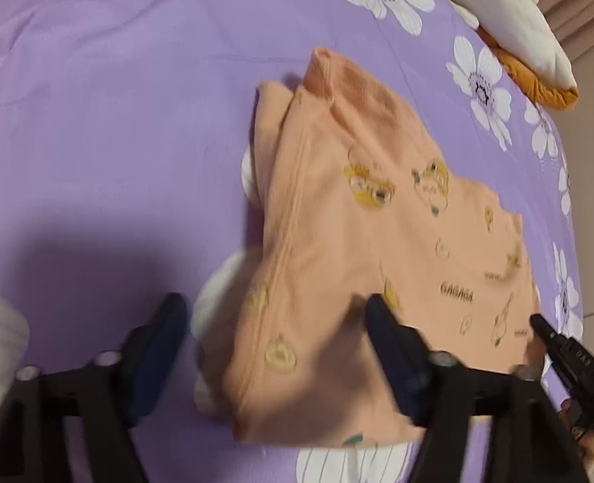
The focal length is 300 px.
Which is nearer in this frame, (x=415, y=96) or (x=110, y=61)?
(x=110, y=61)

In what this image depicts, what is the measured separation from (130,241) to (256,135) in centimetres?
8.6

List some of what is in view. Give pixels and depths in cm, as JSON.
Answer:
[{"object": "small peach garment", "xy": [359, 254], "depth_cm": 14.5}, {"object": "purple flowered bedspread", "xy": [107, 96], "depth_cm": 11.8}]

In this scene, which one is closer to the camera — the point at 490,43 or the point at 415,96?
the point at 415,96

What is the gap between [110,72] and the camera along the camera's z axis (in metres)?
0.121

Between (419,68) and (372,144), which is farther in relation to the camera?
(419,68)

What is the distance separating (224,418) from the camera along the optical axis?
10.8 centimetres

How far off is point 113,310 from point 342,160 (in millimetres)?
131

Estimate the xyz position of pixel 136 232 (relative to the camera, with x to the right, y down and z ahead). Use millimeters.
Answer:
(-66, -3, 112)

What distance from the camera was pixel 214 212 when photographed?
0.439 feet

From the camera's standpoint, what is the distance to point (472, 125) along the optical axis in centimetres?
36.5

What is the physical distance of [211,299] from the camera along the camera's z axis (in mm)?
122

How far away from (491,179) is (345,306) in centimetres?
32.9

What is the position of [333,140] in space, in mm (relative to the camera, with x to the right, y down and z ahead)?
(20, -54, 158)

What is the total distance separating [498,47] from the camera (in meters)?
0.504

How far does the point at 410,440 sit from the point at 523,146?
67.5 centimetres

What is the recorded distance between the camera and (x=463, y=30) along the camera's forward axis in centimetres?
41.4

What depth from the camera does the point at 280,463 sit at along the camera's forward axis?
111 millimetres
